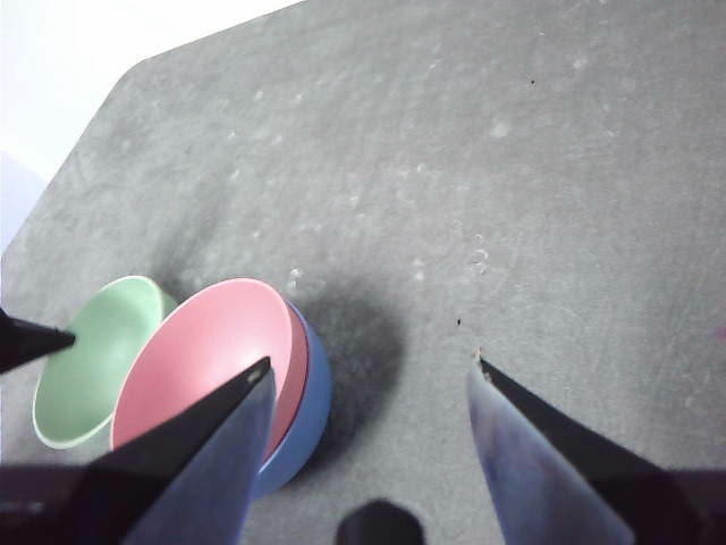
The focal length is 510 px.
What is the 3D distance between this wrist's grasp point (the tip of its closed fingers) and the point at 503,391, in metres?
0.031

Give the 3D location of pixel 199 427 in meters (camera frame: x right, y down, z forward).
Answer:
(-0.031, 0.028, 0.091)

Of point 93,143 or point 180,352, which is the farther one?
point 93,143

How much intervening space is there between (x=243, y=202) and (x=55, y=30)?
2.074ft

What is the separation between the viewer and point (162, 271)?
1.839 feet

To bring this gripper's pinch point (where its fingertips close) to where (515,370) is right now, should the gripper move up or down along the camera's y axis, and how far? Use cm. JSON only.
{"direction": "down", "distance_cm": 3.4}

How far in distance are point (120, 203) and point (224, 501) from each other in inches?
26.50

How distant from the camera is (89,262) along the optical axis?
642 millimetres

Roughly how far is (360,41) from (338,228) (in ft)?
0.909

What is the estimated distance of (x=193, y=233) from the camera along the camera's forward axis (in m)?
0.571

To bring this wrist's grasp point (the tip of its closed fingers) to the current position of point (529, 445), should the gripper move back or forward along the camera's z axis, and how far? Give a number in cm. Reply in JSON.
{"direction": "back", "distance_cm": 3.1}

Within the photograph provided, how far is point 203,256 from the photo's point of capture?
1.778ft

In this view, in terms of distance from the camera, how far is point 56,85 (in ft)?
3.344

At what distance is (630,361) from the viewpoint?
300 millimetres

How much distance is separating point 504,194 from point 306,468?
0.252 metres

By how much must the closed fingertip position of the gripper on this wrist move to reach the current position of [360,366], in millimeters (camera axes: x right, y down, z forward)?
(-10, 42, 260)

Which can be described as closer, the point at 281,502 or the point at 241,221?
the point at 281,502

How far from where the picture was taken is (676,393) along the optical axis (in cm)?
28.1

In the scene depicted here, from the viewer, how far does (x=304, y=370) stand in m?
0.310

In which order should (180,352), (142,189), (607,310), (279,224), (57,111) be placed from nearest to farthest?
1. (607,310)
2. (180,352)
3. (279,224)
4. (142,189)
5. (57,111)

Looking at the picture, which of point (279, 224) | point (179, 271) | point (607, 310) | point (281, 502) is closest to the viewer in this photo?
point (607, 310)

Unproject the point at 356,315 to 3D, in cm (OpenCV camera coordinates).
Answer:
(-1.2, 3.5, 40.9)

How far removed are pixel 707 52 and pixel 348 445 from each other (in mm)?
391

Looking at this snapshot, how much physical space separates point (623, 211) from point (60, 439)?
1.495ft

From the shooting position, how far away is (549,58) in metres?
0.454

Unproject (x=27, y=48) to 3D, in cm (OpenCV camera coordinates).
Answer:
(-63.6, -41.2, 94.2)

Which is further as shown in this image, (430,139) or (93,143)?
(93,143)
